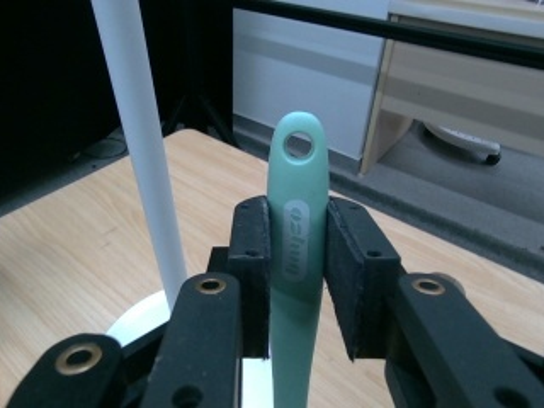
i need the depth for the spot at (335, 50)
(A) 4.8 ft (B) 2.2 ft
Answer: A
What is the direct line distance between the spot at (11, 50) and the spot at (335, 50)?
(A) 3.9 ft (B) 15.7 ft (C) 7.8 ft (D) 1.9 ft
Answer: A
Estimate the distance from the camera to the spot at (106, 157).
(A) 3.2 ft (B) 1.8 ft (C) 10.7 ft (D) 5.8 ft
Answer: D
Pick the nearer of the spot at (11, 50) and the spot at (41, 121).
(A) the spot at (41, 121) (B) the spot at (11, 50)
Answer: B
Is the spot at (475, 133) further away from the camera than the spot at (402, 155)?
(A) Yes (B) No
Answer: B
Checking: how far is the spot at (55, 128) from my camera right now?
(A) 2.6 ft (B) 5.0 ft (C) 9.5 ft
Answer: B
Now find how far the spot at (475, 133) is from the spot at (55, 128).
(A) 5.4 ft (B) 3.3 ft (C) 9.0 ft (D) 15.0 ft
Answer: A
